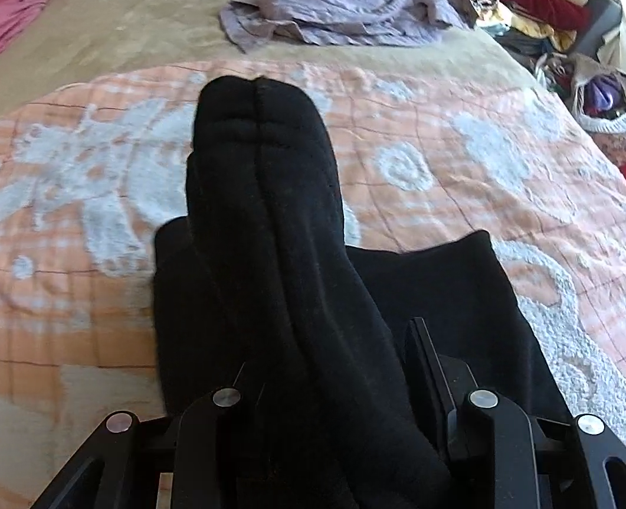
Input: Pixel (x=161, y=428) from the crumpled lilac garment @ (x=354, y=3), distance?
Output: 656 mm
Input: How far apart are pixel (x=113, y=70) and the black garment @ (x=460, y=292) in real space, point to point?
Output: 507 mm
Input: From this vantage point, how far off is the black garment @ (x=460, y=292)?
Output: 235 mm
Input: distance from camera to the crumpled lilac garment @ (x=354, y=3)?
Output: 518 mm
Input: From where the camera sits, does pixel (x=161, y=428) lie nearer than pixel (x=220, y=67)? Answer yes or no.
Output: yes
